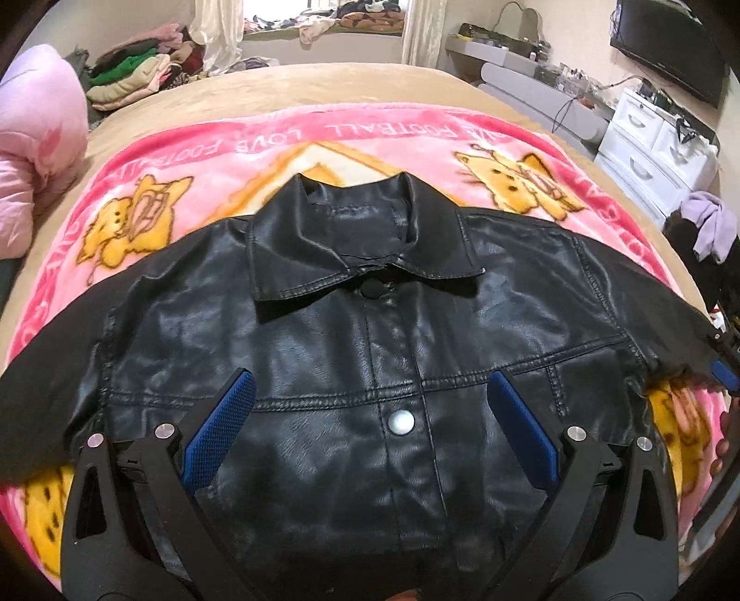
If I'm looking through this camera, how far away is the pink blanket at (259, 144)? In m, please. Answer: It's about 0.394 m away.
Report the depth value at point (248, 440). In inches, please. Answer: 5.7 in.
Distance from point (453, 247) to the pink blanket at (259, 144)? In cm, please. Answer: Close to 36.4 cm.
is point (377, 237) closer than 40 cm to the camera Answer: yes
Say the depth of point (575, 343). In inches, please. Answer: I'd say 7.3 in.
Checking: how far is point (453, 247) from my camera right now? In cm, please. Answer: I'd say 22.7 cm.
